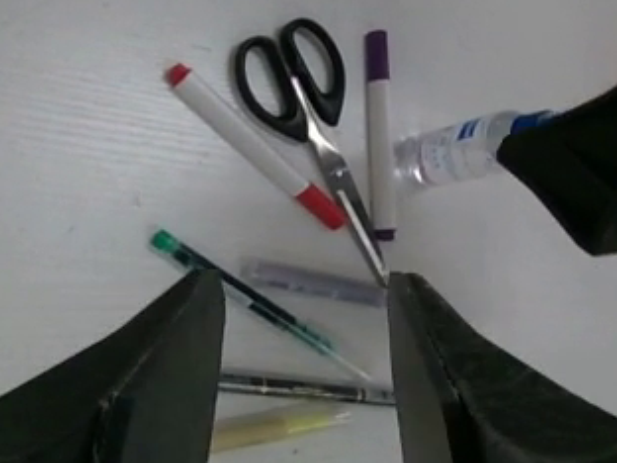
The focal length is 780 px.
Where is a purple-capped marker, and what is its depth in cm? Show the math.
Position in the image: (374, 42)
Opposite edges: (375, 32), (384, 240)
Span in the image = √((384 - 375)² + (240 - 32)²) = 208 px
True span ≈ 12.0 cm
Distance = focal length · true span / span in the image = 780 · 12.0 / 208 = 45.0 cm
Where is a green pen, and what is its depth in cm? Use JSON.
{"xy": [167, 244], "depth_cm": 37.7}
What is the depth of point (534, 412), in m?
0.079
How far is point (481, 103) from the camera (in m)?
0.493
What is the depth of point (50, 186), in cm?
35.8
